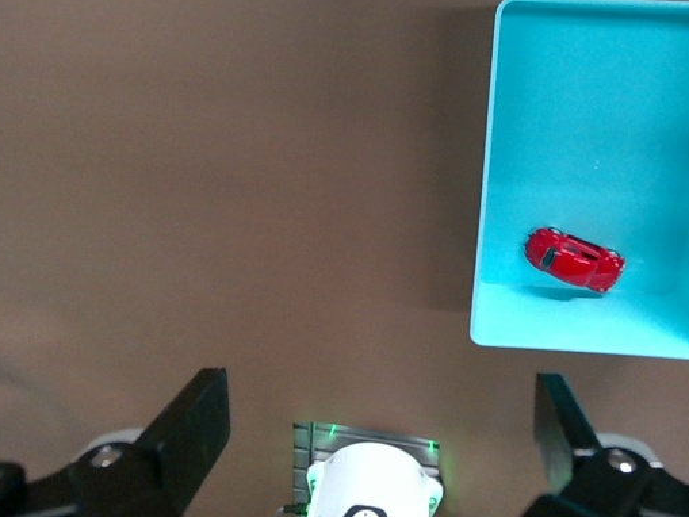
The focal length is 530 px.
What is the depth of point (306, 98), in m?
0.489
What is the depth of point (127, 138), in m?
0.514
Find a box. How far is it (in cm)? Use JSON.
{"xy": [619, 111], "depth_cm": 48.6}
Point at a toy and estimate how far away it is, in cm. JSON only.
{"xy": [574, 260], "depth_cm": 50.3}
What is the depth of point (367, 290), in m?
0.559
